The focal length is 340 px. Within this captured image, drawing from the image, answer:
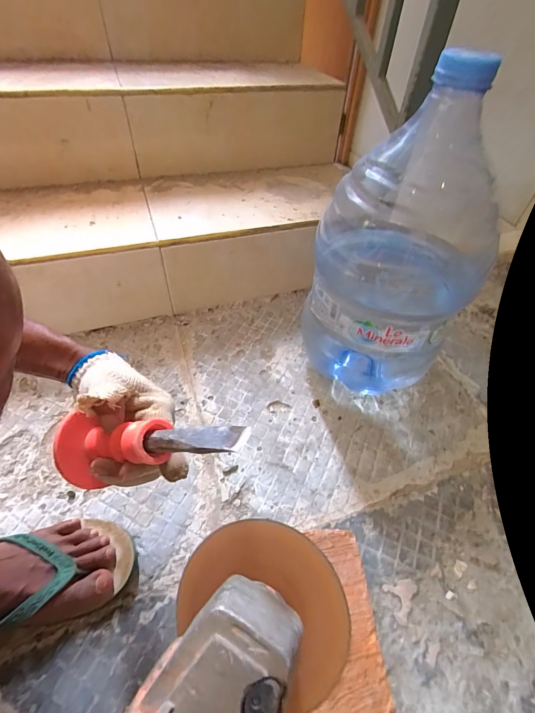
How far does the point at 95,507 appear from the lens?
0.493 metres

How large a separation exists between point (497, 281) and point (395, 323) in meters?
0.662

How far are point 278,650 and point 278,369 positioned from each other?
1.774ft

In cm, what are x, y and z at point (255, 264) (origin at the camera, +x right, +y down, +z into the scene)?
(-2.6, -20.0, 74.4)

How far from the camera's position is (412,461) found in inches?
22.18

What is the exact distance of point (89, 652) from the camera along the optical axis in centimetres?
38.6

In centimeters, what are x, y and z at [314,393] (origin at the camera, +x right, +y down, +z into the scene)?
(8.9, 7.0, 64.4)

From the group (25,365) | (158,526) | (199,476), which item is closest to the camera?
(25,365)

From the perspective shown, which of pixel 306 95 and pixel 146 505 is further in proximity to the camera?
pixel 306 95

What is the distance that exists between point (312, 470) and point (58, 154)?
0.829m

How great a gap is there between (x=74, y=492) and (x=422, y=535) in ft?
1.657

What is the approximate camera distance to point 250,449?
21.85 inches

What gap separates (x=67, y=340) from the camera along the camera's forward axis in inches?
14.52

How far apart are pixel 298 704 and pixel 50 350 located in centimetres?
35.9

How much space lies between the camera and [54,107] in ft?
2.183

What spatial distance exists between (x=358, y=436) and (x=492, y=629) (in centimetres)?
28.6

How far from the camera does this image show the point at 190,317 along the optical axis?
76.8 cm

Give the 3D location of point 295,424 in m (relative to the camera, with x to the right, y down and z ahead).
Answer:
(0.050, 0.119, 0.599)

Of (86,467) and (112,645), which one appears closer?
(86,467)

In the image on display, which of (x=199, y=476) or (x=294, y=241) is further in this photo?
(x=294, y=241)

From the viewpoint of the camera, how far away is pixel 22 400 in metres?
0.602

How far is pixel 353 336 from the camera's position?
0.515 metres

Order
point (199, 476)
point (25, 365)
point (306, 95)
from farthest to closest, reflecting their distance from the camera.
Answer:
1. point (306, 95)
2. point (199, 476)
3. point (25, 365)
